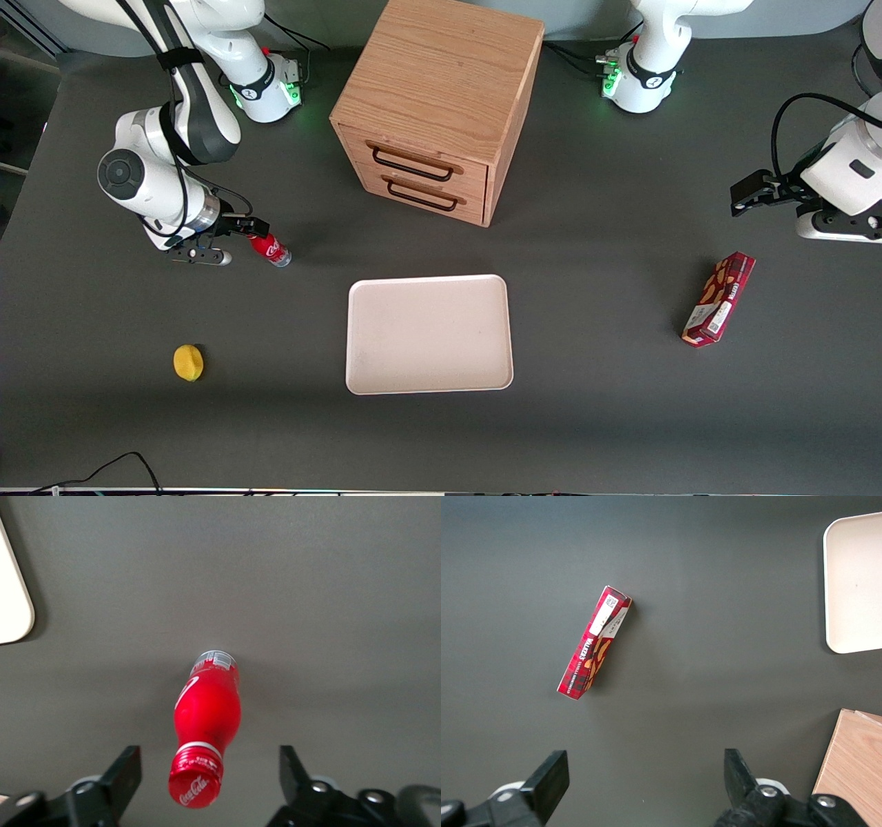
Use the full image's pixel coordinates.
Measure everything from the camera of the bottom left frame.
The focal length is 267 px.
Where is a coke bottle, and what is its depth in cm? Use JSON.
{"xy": [205, 724], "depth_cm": 15.6}
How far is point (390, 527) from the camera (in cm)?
25.7
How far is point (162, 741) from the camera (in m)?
0.321
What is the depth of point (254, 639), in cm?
28.8
